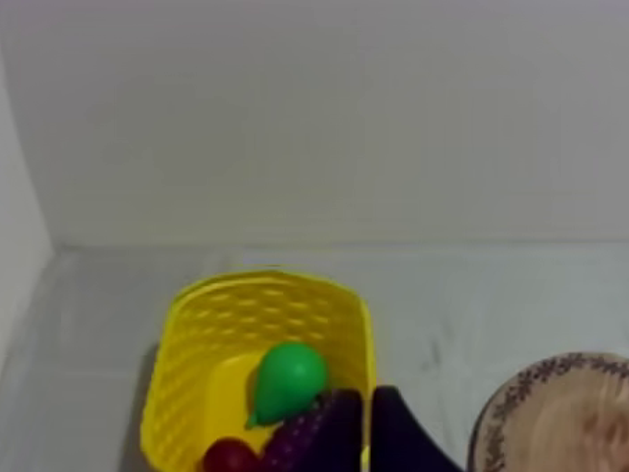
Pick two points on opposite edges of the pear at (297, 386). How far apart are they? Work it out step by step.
Real size ≈ 7.2 cm
Edge pixels: (254, 381), (325, 390)
Size in the image = sqrt((325 - 254)^2 + (390 - 381)^2) = 72 px
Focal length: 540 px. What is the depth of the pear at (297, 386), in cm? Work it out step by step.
Depth = focal length * real size / size in the image = 540 * 7.2 / 72 = 54.0 cm
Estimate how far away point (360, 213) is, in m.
0.71
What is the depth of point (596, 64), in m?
0.58
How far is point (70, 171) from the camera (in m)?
0.63
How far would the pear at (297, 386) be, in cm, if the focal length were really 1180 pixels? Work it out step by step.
Depth = focal length * real size / size in the image = 1180 * 7.2 / 72 = 118.0 cm
